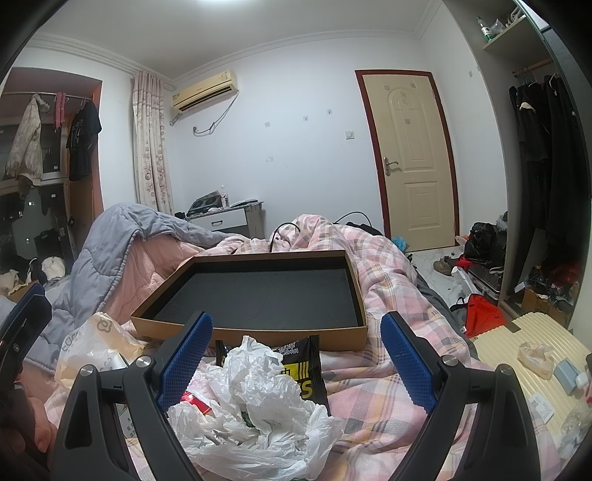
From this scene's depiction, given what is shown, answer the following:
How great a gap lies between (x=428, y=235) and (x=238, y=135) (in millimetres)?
2200

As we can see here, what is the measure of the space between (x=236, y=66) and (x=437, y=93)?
7.202 feet

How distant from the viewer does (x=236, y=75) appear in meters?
1.88

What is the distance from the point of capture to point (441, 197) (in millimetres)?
1918

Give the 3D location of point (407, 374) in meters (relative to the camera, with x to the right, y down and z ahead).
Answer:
(0.046, 0.049, 0.075)

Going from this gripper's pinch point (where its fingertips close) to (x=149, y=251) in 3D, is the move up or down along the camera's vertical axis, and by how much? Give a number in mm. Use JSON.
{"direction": "up", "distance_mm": 41}

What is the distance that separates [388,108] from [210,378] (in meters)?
2.42

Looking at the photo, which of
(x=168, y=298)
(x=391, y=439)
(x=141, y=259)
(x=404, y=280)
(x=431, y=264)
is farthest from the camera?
(x=431, y=264)

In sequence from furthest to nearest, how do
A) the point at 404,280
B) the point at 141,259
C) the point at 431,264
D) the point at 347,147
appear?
the point at 347,147 → the point at 431,264 → the point at 141,259 → the point at 404,280

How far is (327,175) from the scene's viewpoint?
6.810ft

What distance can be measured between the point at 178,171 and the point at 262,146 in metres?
1.03

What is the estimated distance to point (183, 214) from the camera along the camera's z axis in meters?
2.04

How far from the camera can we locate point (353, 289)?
0.32 meters

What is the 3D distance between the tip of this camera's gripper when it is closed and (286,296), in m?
0.21

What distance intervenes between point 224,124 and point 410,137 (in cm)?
189.3

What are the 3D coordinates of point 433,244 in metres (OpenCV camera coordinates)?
(1.450, -0.090, 2.066)

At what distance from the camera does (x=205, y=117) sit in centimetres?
205.7

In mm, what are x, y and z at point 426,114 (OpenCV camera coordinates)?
(1335, -1399, 1698)

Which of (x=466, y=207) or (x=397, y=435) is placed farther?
(x=466, y=207)

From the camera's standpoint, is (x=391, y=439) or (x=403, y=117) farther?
(x=403, y=117)

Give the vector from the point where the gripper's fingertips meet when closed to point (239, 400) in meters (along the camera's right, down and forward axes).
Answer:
(-0.033, 0.050, -0.018)

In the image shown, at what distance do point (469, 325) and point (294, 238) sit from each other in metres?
0.90

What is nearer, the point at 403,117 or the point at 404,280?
the point at 404,280

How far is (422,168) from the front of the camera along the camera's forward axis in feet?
6.17

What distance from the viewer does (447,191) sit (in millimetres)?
1887

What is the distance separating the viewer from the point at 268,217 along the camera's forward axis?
2.27m

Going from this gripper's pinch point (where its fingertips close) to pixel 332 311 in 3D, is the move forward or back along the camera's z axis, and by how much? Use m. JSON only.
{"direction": "forward", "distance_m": 0.161}
